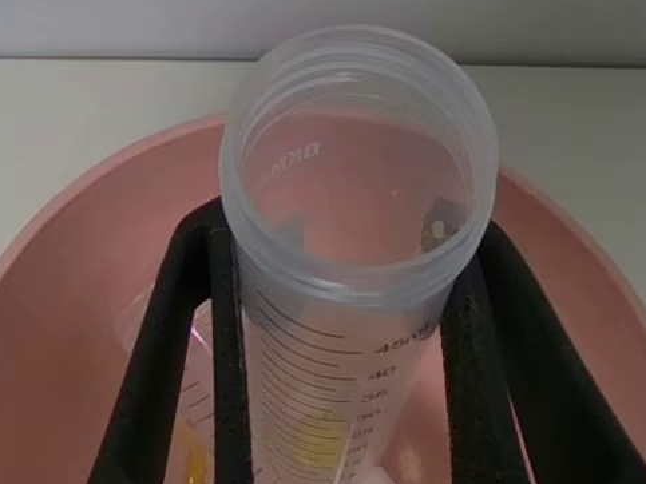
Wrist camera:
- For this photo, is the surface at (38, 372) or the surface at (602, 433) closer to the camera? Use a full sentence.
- Measured from the camera, the closer of the surface at (38, 372) and the surface at (602, 433) is the surface at (602, 433).
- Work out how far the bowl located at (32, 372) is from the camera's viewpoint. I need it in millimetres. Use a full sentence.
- In camera coordinates, the bowl located at (32, 372) has a depth of 186 mm.
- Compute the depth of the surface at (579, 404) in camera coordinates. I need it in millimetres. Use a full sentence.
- Relative to the camera, the surface at (579, 404) sits at a depth of 91 mm.
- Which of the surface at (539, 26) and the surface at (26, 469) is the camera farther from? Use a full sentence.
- Checking the surface at (539, 26) against the surface at (26, 469), the farther from the camera turns out to be the surface at (539, 26).
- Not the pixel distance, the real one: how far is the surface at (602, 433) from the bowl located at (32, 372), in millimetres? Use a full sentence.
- The real-world distance between the surface at (602, 433) and the bowl located at (32, 372) is approximately 135 mm.
